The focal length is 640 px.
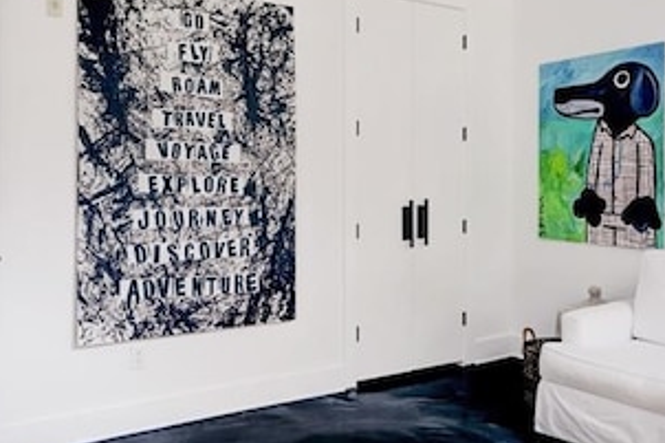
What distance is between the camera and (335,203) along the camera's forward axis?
407cm

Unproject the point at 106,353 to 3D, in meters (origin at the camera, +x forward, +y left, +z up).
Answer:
(3.33, 1.17, -0.68)

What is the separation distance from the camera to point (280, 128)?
3816 mm

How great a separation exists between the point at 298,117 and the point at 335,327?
134cm

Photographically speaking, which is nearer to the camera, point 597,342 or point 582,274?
point 597,342

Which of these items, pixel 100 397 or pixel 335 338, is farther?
pixel 335 338

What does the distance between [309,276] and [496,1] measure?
2.56m

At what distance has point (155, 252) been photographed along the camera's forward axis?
3429mm

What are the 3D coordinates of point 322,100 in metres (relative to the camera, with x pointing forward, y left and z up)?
(3.99, 0.07, 0.77)

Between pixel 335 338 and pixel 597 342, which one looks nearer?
pixel 597 342

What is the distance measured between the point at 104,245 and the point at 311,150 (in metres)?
1.37

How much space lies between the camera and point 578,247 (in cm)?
448

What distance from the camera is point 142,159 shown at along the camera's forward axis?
336cm

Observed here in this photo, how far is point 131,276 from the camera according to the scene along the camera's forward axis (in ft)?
11.0

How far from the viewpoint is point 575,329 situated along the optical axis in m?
3.42

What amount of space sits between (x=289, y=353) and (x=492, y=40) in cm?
274

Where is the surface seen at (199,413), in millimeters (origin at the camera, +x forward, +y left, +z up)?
(3611, 748, -1058)

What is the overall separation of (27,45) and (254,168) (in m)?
1.35

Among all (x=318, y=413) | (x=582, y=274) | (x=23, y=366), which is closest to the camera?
(x=23, y=366)

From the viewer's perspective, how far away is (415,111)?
440 cm

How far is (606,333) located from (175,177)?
8.08 ft

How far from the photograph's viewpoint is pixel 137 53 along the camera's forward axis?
3.31 metres

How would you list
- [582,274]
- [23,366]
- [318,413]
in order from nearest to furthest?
[23,366], [318,413], [582,274]
